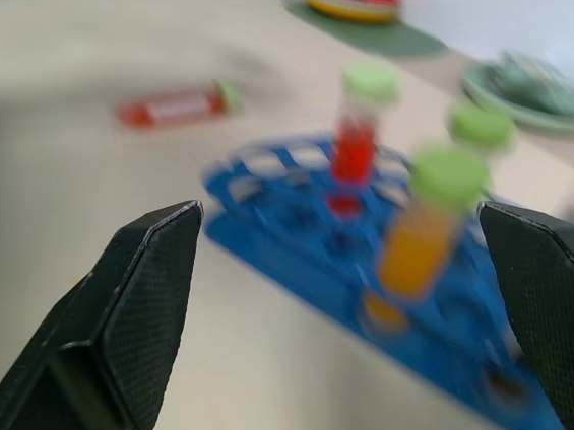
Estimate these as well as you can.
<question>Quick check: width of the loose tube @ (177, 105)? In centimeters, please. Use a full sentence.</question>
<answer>The width across the loose tube @ (177, 105) works out to 3.2 cm.</answer>
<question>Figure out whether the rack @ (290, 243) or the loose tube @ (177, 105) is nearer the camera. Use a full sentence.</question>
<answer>In this photo, of the loose tube @ (177, 105) and the rack @ (290, 243), the one closer to the camera is the rack.</answer>
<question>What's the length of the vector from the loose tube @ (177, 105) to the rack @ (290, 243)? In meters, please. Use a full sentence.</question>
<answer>Taking depth into account, the loose tube @ (177, 105) and the rack @ (290, 243) are 0.219 m apart.</answer>
